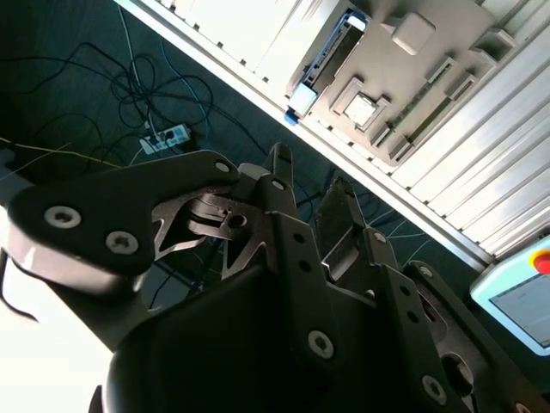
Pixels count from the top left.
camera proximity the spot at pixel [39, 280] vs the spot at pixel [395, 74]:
spot at pixel [39, 280]
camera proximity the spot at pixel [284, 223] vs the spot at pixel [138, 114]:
spot at pixel [284, 223]
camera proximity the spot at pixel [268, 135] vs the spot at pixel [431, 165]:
spot at pixel [431, 165]
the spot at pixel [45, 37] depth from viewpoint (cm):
133.9
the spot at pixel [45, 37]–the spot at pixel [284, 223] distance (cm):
168.3
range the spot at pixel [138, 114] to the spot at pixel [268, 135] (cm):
56.6
